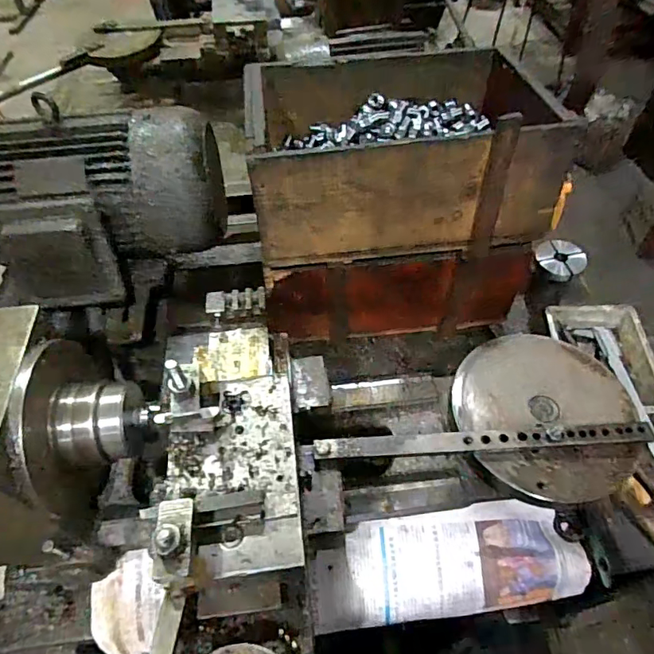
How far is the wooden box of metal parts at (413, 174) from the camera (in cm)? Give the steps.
Opposite edges: (247, 157), (582, 134)
Physical span ~ 42.5 cm
Span in pixels = sqrt((582 - 247)**2 + (157 - 134)**2) = 336 px
Focal length ~ 490 px
Depth = focal length * physical span / span in pixels = 490 * 42.5 / 336 = 62.0 cm
